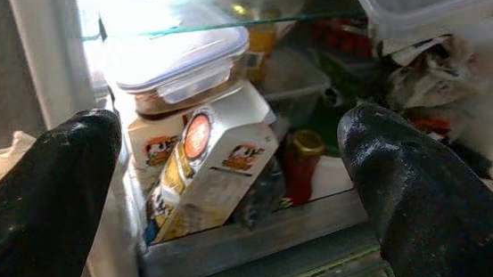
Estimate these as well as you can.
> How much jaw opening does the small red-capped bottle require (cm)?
4.3 cm
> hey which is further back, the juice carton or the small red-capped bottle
the small red-capped bottle
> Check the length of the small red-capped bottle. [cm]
8.8 cm
